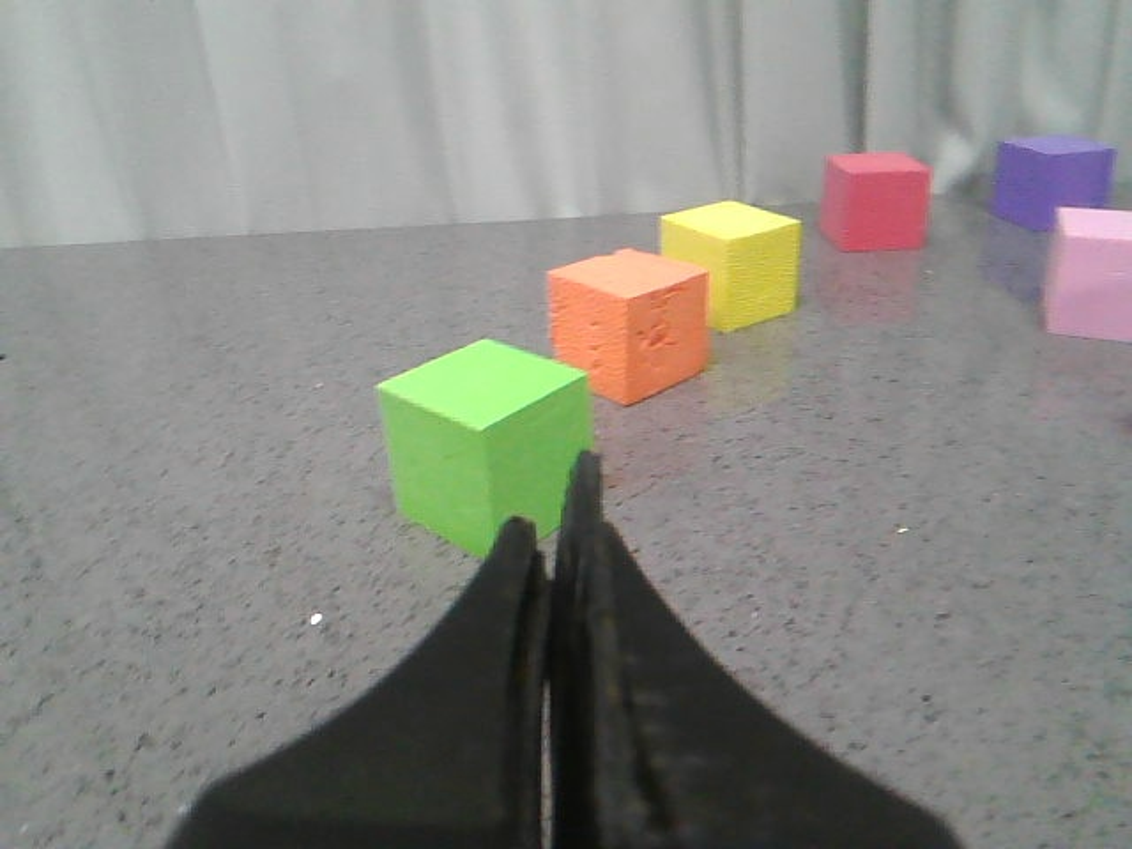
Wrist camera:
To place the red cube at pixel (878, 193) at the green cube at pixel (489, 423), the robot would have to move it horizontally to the left in the image.
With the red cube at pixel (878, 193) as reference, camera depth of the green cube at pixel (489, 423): closer.
